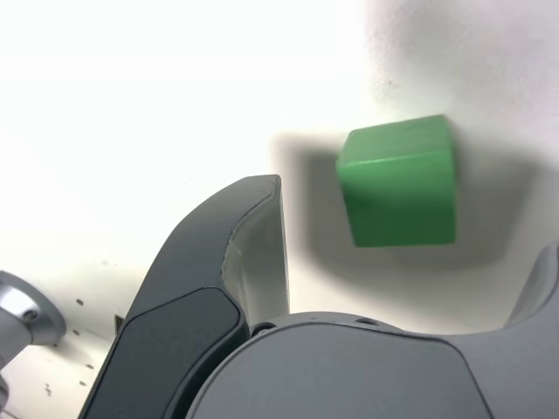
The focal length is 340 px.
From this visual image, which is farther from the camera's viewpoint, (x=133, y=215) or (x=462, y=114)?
(x=133, y=215)

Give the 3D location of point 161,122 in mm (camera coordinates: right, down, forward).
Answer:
(-66, -50, 193)

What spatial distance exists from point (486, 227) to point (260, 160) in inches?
4.65

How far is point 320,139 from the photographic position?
0.168m

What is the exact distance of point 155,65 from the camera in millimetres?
175

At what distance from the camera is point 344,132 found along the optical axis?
0.162 meters

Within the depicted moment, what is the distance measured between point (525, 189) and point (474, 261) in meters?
0.045

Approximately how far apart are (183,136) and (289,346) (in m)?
0.160

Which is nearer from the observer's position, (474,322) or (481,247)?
(481,247)

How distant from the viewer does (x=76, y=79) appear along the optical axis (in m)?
0.196

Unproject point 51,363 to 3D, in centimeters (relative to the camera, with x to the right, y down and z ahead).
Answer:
(-30.3, 20.7, 45.5)

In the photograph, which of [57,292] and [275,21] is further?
[57,292]

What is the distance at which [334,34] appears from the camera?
5.55 inches

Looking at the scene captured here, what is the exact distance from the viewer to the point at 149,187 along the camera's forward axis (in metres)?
0.223

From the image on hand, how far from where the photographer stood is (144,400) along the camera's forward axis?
0.056 meters

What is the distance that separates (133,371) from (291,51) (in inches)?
5.40

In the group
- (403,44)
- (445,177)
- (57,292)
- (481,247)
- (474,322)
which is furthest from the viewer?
(57,292)

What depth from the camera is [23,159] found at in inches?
9.79

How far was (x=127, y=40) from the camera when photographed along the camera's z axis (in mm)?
173

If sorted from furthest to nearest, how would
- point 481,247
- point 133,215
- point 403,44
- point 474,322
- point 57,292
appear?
1. point 57,292
2. point 133,215
3. point 474,322
4. point 481,247
5. point 403,44

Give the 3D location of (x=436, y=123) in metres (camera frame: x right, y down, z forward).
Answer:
(0.064, -0.035, 0.135)

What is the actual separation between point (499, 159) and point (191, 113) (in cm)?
15.0

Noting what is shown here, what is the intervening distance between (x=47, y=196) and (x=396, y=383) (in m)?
0.291
